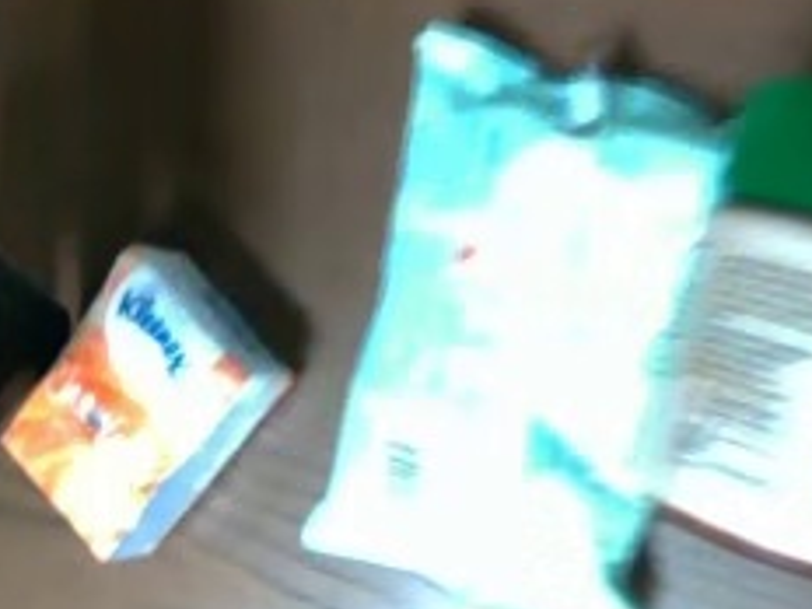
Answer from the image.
- Would the orange Kleenex tissue pack be cut away before the middle if you cropped the photo bit by bit from its right side?
- no
- Where would you grab the orange Kleenex tissue pack, its right or left side, to pull it in toward the middle of the image?
- right
